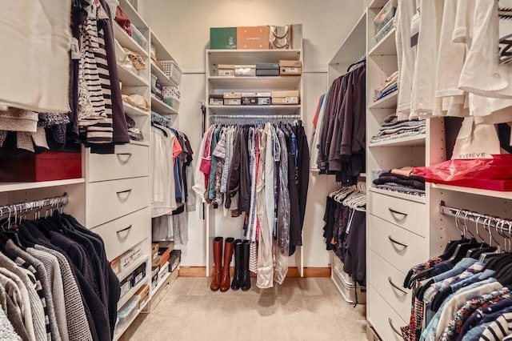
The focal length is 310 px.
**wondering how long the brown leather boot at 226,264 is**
approximately 0.43 m

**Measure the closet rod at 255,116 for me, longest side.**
approximately 0.76 m

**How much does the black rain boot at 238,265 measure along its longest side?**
approximately 0.40 m

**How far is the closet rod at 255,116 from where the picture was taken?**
approximately 2.53 m

